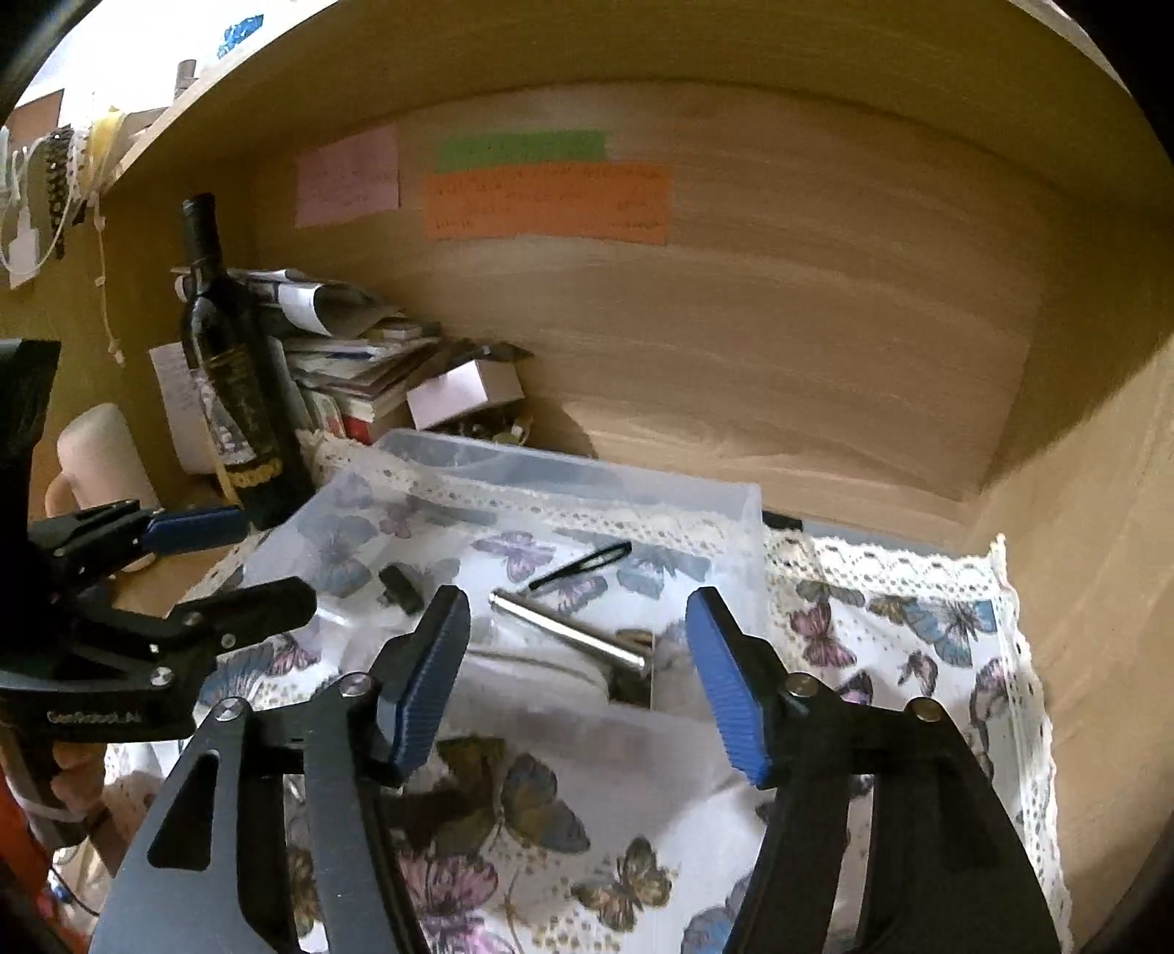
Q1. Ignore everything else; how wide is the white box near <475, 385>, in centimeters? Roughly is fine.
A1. 4 centimeters.

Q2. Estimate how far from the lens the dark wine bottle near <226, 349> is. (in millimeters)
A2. 249 millimeters.

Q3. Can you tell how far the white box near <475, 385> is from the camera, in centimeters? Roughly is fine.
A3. 33 centimeters.

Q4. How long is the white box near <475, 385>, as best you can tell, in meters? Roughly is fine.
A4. 0.09 meters.

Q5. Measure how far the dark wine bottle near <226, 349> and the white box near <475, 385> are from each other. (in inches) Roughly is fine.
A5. 8 inches.

